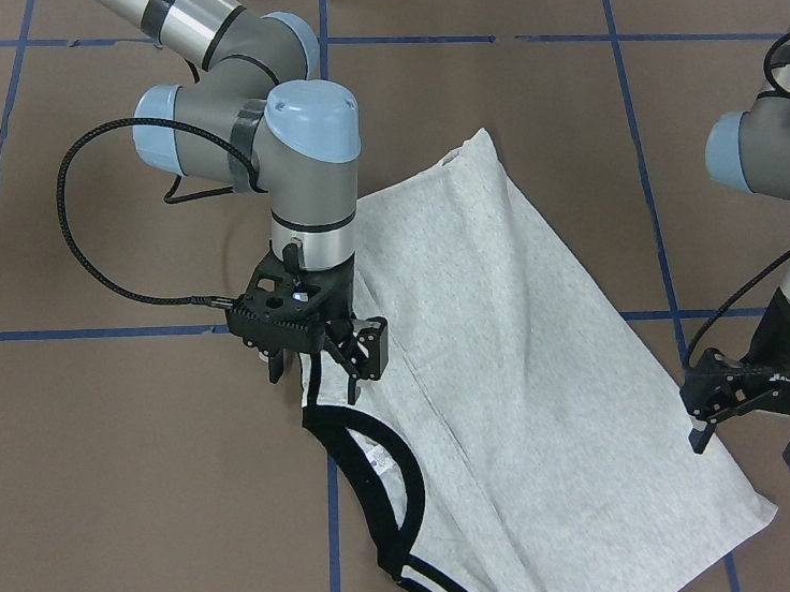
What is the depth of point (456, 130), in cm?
95.0
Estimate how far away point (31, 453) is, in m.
0.76
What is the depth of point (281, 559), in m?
0.73
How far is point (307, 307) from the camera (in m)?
0.62
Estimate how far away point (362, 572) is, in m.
0.73
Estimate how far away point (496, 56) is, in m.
1.01
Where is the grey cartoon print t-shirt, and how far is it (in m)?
(542, 465), 0.770 m
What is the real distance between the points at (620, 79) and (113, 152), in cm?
67.1
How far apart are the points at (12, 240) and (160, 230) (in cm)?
16.8
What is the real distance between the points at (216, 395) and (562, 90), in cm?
58.4
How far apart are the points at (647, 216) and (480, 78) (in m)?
0.28
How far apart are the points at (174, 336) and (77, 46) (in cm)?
42.5
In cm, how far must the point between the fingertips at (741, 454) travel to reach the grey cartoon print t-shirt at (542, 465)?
18.9
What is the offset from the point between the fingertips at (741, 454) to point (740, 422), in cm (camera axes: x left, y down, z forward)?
-5.5, 0.0, 11.4
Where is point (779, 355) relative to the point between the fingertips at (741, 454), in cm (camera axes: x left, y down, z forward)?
0.8, -10.7, -8.3
